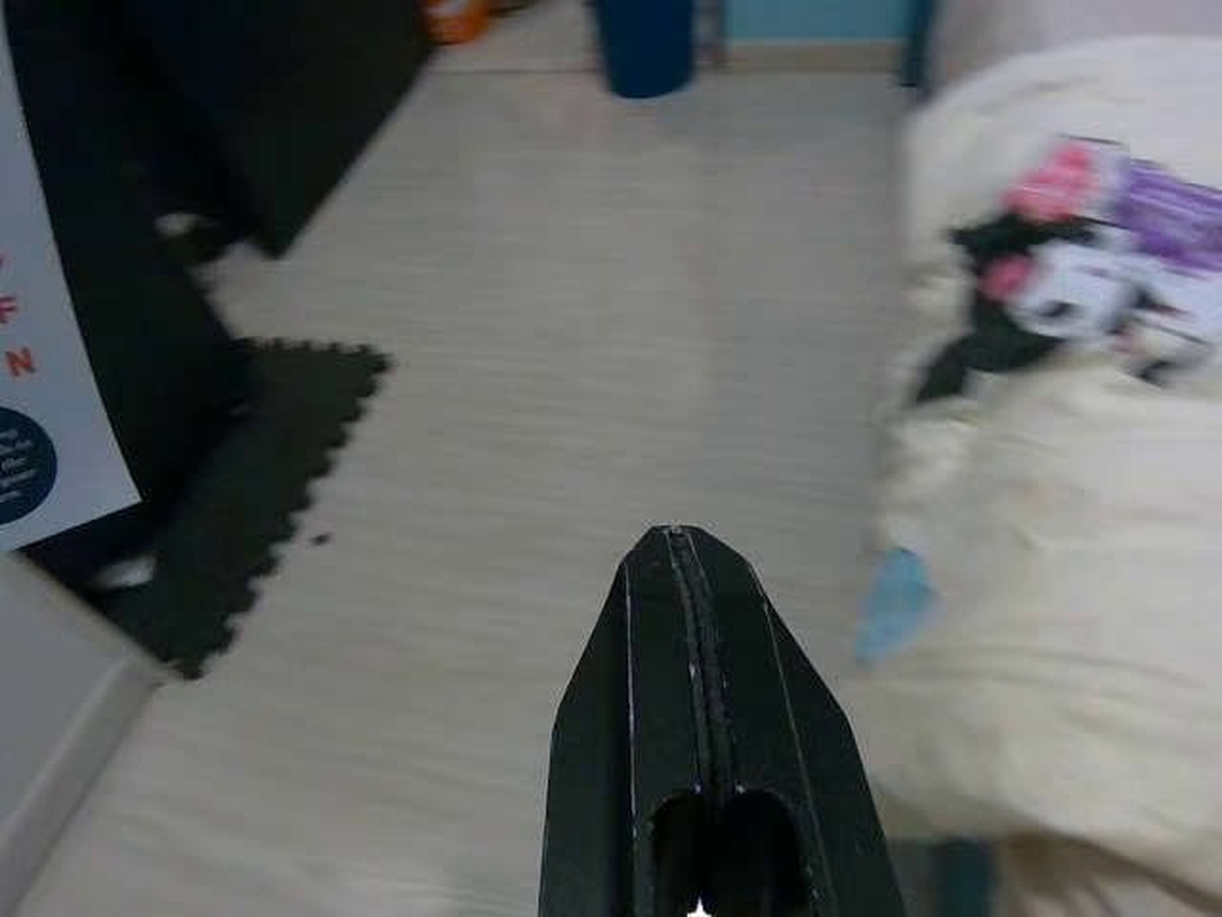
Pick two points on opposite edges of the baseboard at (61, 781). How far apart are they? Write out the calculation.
True size ≈ 5.3 cm
Edges: (42, 769), (84, 795)
Size in pixels = sqrt((84 - 42)^2 + (795 - 769)^2) = 49 px
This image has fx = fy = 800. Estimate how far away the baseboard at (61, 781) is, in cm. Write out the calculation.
Distance = focal length * true size / size in pixels = 800 * 5.3 / 49 = 86.5 cm
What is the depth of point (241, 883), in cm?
78.8
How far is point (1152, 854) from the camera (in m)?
0.316
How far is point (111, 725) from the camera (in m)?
0.895
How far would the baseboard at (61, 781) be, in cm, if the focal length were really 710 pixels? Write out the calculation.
Distance = focal length * true size / size in pixels = 710 * 5.3 / 49 = 76.8 cm
